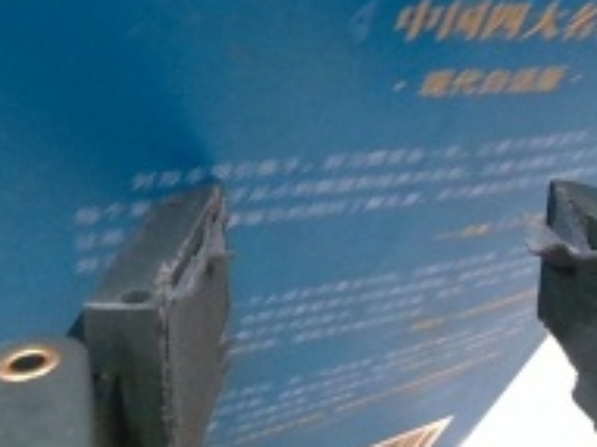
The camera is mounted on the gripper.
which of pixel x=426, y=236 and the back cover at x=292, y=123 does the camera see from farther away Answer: pixel x=426, y=236
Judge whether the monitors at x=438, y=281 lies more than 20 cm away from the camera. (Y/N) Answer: I can't tell, because I don't see any monitors.
